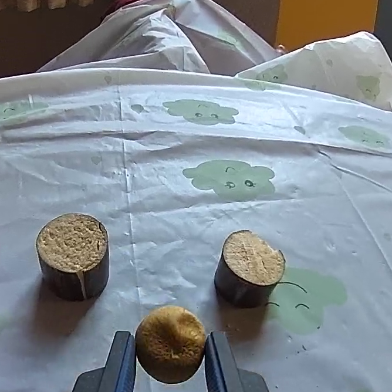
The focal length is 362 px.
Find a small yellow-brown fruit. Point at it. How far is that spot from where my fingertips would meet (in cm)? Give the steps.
Where the fingertips would meet: at (168, 340), depth ≈ 13.1 cm
Small yellow-brown fruit: at (170, 344), depth ≈ 11.4 cm
Ahead = object depth − fingertip depth = 11.4 − 13.1 = -1.7 cm
Right of the fingertips ≈ 0.1 cm
Down from the fingertips ≈ -0.3 cm
Distance = √(ahead² + right² + down²) = √((-1.7)² + 0.1² + (-0.3)²) = 1.7 cm
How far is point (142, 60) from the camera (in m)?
0.445
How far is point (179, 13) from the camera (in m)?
0.580
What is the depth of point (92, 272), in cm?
16.0
